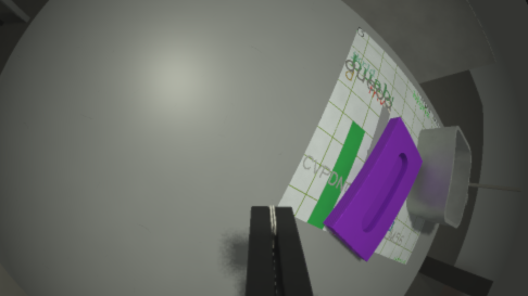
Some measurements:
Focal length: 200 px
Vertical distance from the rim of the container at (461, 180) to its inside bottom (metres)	0.06
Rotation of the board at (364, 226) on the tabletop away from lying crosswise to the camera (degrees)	47
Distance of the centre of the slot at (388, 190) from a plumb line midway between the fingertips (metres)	0.15
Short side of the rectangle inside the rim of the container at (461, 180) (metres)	0.10
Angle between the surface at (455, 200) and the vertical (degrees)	0
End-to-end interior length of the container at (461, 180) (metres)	0.12
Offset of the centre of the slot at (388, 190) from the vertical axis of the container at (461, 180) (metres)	0.14
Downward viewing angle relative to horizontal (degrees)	74
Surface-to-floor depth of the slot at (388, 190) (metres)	0.01
